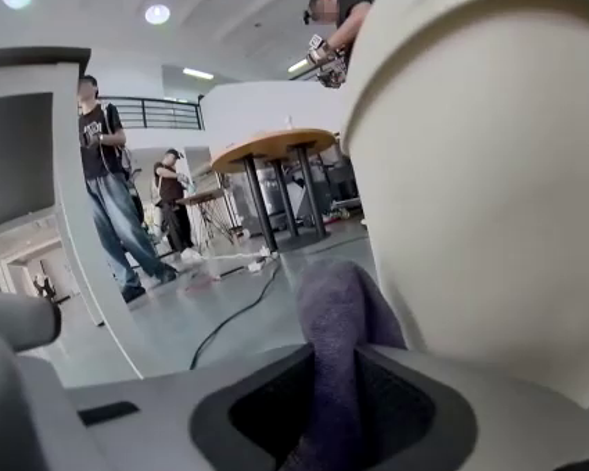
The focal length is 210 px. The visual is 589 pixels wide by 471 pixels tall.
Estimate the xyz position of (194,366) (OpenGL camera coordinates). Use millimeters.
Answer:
(-277, -342, -491)

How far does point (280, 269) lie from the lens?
1.117 m

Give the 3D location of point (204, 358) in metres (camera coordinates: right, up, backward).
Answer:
(-0.257, -0.331, -0.517)

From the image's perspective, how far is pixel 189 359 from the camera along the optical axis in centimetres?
52.9

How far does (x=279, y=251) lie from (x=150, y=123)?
16.669 ft

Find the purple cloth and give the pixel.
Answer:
(327, 338)

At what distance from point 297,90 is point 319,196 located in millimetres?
2683

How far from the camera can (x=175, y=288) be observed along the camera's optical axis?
53.40 inches

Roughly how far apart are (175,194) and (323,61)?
2552 mm

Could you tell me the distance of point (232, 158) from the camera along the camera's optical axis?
4.598ft

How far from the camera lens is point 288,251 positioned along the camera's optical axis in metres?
1.475

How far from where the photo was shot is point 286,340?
0.509m

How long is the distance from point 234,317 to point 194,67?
7.417 meters

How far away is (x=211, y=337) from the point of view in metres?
0.620

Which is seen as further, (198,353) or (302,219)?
(302,219)

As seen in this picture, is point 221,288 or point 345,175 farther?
point 345,175

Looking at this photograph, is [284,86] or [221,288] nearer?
[221,288]

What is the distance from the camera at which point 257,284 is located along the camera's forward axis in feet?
3.232
